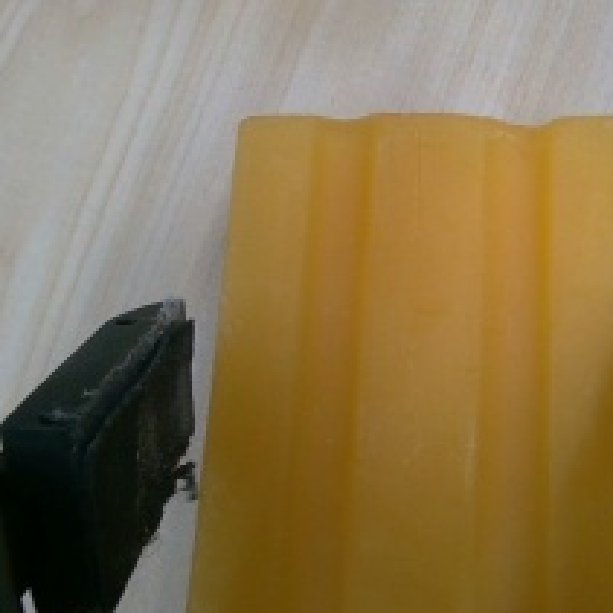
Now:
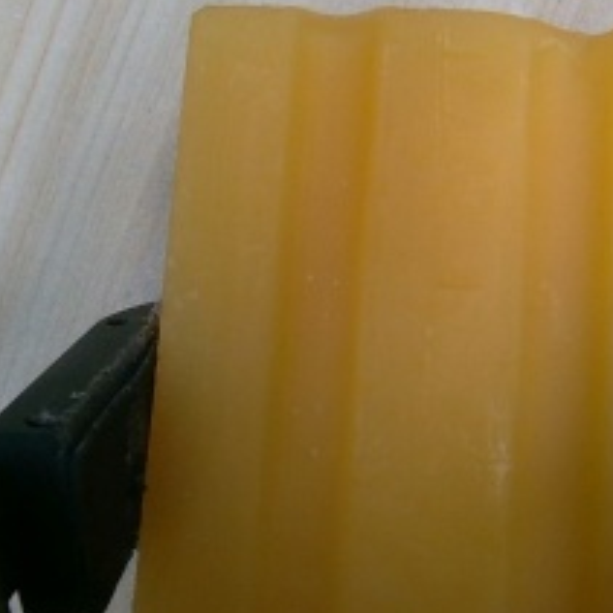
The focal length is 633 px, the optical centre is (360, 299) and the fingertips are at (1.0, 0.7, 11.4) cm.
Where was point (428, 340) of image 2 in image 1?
[411, 353]
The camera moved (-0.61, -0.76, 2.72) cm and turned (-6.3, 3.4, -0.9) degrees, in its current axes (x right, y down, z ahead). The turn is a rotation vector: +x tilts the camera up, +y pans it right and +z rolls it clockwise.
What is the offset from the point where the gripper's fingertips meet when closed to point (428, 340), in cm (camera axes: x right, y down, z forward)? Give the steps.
Same point in image 1: (411, 353)
Lens distortion: small
Without the rotation = (411, 353) rotated by (6.3, -3.4, 0.9) degrees = (373, 284)
Parallax in y = 284 - 340 = -56 px
Pixels from centre = 284 - 299 = -15 px
Depth = (focal length * move down - pixels from centre * move ahead) / parallax = (633 * (-0.76) - (-15) * 2.72) / (-56) = (-481.08 - (-40.8)) / (-56) = -440.28 / (-56) = 7.9 cm
Right of the camera = (x - centre x) * depth / focal length = (428 - 360) * 7.9 / 633 = 0.8 cm
Down from the camera = (y - centre y) * depth / focal length = (340 - 299) * 7.9 / 633 = 0.5 cm
Offset = (right, down, depth) - fingertips = (0.8, 0.5, 7.9) - (1.0, 0.7, 11.4) = (-0.2, -0.2, -3.5) cm
If I closed now, would that point be between the fingertips? maybe
